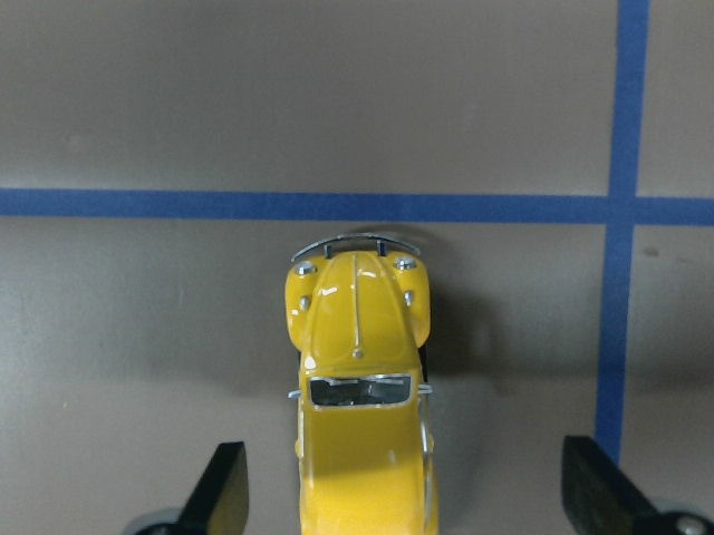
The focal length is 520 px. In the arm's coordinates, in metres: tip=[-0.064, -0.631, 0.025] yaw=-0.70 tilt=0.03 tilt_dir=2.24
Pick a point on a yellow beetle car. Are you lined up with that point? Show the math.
Yellow beetle car: at (364, 412)
Going straight down, the gripper lands at: (400, 454)
Error right in the picture ≈ -0.011 m
Error up in the picture ≈ 0.014 m
Picture right, in the arm's axes = (cos(yaw), sin(yaw)) = (cos(-0.70), sin(-0.70)) = (0.765, -0.644)
Picture up, in the arm's axes = (-sin(yaw), cos(yaw)) = (0.644, 0.765)
Move = error right × picture right + error up × picture up = -0.011 × (0.765, -0.644) + 0.014 × (0.644, 0.765) = (0.001, 0.018) m
New position = tip + move = (-0.064, -0.631) + (0.001, 0.018) = (-0.063, -0.613) m
Distance to move = √(0.001² + 0.018²) = 0.018 m
Lined up (within 0.02 m)? 0.018 < 0.02, so yes
